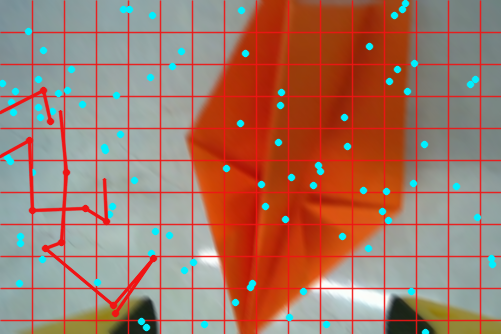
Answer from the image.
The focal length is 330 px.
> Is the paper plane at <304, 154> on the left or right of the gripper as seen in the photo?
right
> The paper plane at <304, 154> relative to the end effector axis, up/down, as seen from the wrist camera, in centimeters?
up by 1.7 centimeters
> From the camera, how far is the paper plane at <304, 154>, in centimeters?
about 15.9 centimeters
